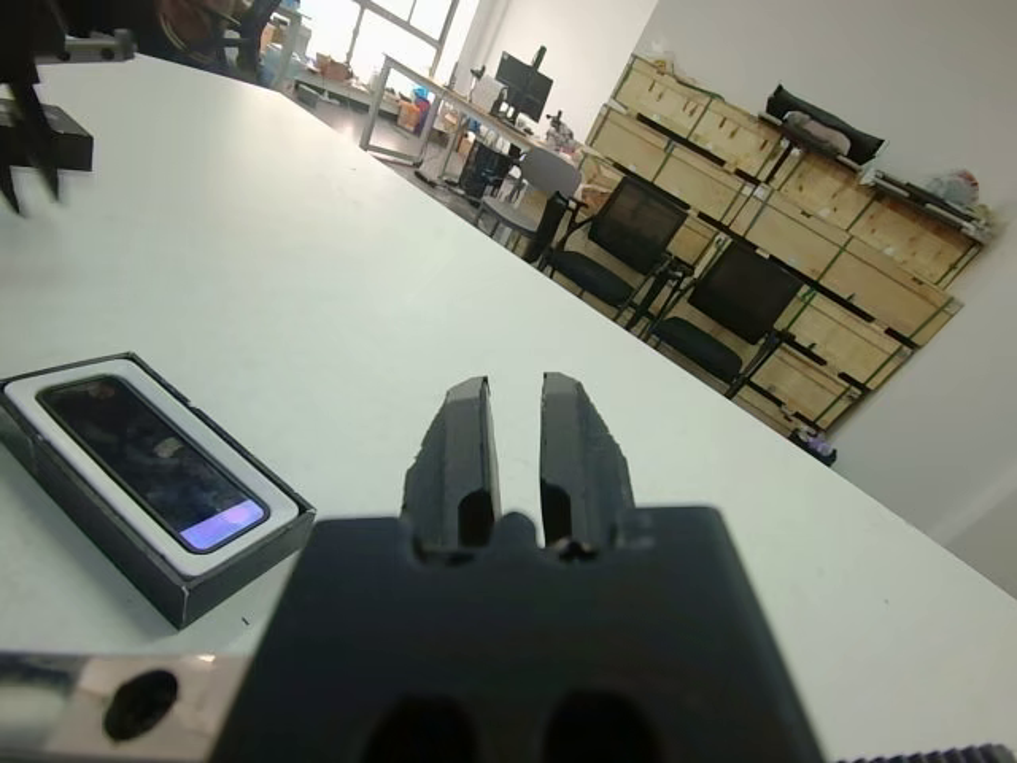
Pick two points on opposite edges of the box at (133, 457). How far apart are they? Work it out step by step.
True size ≈ 11.0 cm
Edges: (44, 368), (254, 579)
Size in pixels = √((254 − 44)² + (579 − 368)²) = 298 px
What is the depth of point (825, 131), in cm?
230.2
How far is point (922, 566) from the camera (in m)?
0.47
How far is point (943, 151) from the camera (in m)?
2.23
